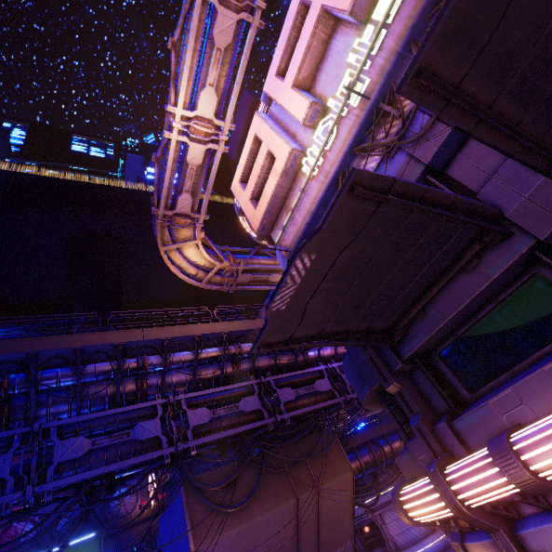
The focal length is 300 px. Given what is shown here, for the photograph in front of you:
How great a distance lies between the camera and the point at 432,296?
7.03 metres

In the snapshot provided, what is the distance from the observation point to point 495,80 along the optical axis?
12.2 feet

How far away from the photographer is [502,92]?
154 inches

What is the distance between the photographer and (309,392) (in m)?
17.7

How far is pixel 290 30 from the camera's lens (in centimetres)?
944

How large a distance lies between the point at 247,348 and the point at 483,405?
12350 millimetres

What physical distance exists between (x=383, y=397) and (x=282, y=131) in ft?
30.3

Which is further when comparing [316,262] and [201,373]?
[201,373]

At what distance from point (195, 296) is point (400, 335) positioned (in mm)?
70333

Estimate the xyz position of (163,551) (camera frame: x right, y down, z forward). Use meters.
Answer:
(-6.66, 16.28, 17.66)

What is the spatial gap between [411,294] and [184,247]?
14301mm

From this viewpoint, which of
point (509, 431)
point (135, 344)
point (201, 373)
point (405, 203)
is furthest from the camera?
point (201, 373)

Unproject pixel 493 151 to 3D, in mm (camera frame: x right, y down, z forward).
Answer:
(4803, -2752, 6533)

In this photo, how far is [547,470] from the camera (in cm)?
485

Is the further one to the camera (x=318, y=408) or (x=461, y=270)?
(x=318, y=408)

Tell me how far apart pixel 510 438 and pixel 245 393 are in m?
12.9

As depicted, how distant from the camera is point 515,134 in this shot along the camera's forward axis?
13.4 ft

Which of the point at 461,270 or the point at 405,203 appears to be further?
the point at 461,270

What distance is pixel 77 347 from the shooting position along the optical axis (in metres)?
12.4

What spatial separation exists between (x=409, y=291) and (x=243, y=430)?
11.3 metres

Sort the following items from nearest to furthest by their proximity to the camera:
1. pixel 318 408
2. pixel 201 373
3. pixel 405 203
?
pixel 405 203 < pixel 201 373 < pixel 318 408

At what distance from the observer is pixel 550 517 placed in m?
5.45

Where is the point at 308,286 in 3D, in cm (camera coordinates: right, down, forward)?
(59, 19, 527)
